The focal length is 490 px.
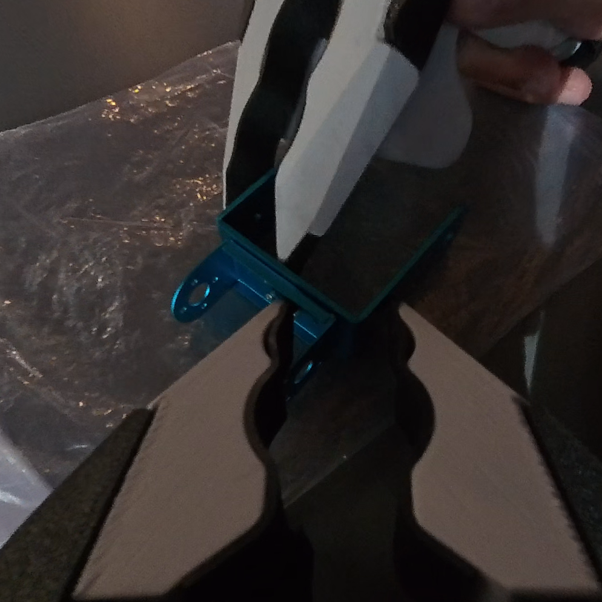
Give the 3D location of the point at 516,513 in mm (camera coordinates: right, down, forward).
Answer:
(33, 32, 67)

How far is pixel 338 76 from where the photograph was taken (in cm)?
13.0

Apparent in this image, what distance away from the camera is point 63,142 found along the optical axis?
0.678 feet

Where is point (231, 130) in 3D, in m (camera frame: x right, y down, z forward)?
(-0.021, -0.053, 0.168)

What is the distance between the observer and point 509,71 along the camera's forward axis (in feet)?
0.635

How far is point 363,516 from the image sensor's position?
0.133 m

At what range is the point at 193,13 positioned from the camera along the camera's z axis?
249 millimetres

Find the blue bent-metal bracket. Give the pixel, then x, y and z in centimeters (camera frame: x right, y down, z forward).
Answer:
(269, 275), at (-0.8, -0.6, 14.8)

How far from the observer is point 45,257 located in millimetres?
180

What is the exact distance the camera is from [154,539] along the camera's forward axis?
6.8cm

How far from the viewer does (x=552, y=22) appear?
16.4cm
